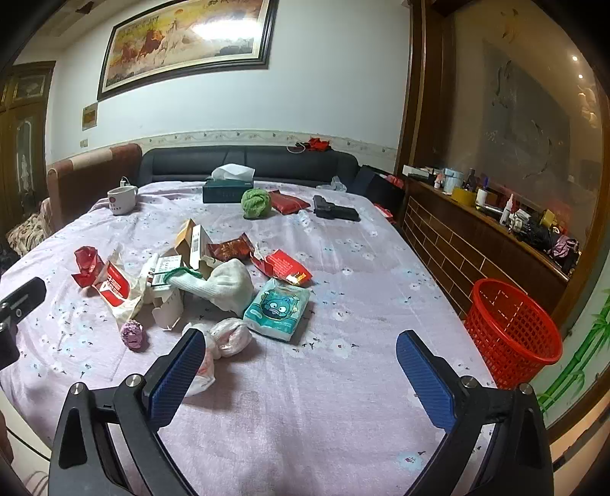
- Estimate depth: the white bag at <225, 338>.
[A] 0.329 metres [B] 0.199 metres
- [B]
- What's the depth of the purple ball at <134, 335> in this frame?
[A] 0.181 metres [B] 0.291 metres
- [A]
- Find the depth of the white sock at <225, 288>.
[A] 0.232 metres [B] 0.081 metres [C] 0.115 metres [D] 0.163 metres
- [A]
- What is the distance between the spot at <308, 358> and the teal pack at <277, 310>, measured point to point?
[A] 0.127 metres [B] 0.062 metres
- [B]
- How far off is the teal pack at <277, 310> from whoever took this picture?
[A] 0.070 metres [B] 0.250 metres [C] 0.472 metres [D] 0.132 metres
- [B]
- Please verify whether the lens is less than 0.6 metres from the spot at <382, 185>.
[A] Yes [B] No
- [B]
